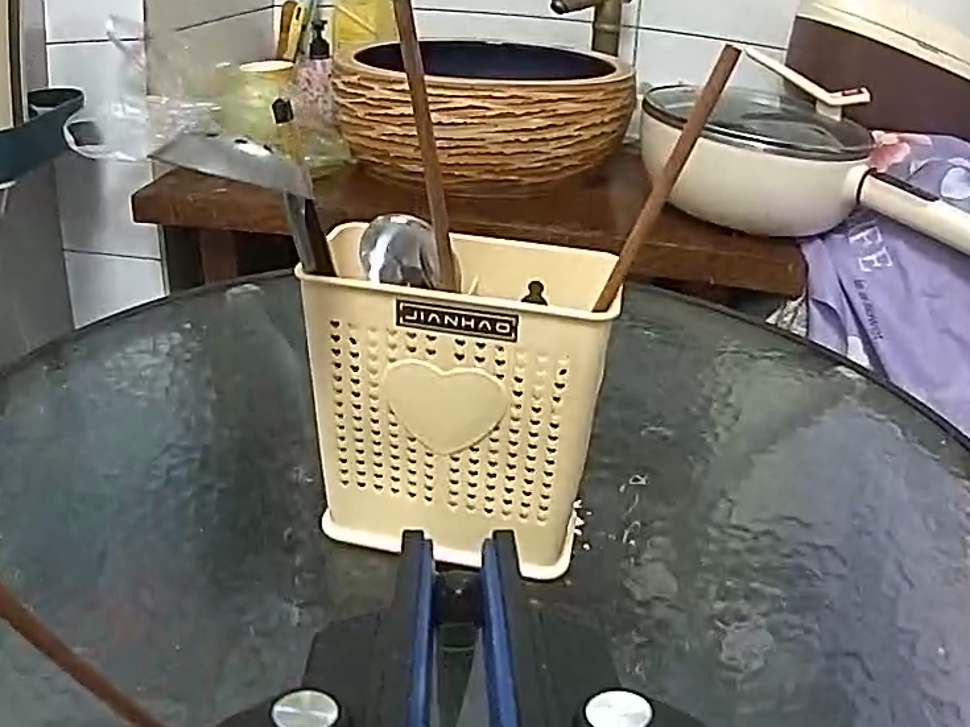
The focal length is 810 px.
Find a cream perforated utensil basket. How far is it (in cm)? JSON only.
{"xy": [449, 405], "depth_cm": 37.4}
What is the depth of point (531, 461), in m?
0.382
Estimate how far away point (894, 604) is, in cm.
39.0
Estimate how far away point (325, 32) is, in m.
1.226
